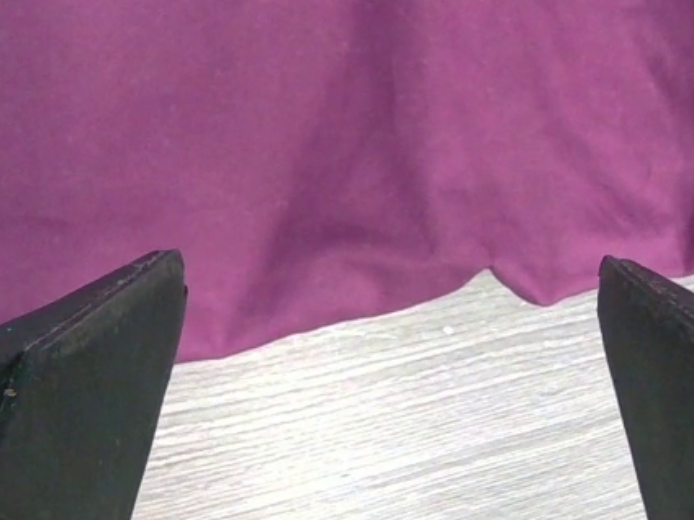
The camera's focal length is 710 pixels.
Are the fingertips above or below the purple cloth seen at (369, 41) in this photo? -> In the photo, the fingertips are below the purple cloth seen at (369, 41).
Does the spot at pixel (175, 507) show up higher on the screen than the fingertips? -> No.
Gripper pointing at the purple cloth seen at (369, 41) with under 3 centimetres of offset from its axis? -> no
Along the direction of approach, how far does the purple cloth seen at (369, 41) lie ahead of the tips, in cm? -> About 13 centimetres, forward only.
